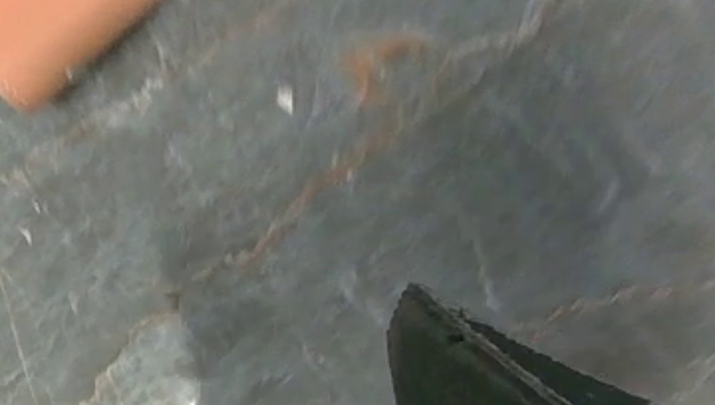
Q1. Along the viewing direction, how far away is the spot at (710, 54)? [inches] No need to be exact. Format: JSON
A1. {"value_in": 7}

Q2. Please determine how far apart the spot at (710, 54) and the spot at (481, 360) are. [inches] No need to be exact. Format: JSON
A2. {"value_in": 4}

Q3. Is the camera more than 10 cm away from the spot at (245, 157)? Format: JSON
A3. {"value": true}

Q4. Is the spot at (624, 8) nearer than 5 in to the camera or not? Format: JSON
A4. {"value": false}

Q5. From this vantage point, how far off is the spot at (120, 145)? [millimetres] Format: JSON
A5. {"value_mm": 200}

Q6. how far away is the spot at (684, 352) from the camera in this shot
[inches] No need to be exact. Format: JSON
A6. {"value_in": 7}

